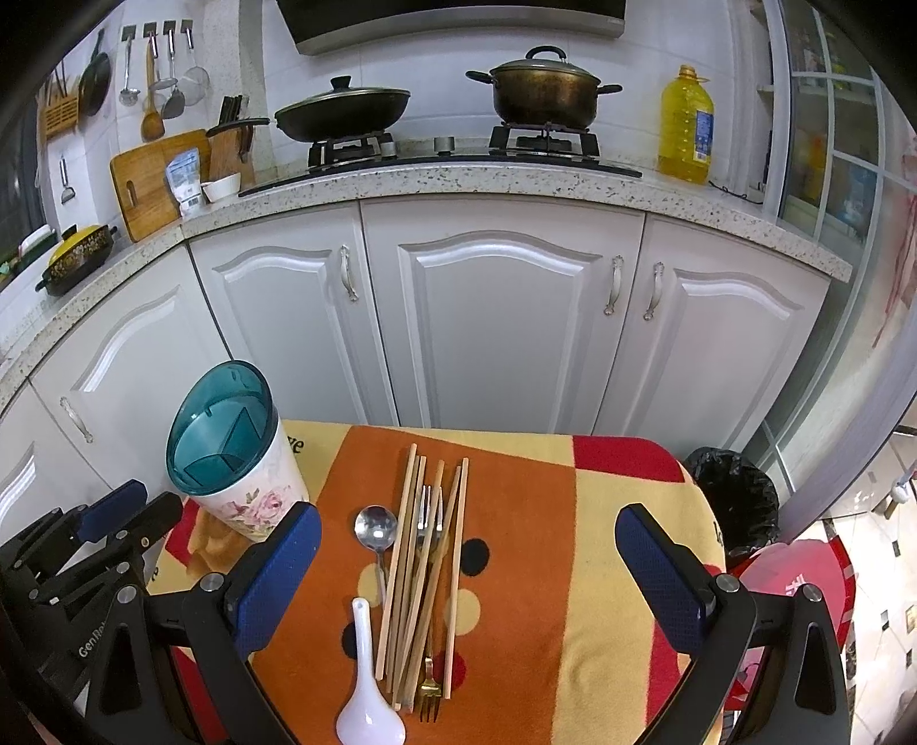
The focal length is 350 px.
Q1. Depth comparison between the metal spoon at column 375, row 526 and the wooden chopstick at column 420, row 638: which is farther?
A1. The metal spoon.

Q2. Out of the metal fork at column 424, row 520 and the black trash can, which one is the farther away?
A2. The black trash can.

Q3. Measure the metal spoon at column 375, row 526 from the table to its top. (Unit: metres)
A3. 0.020 meters.

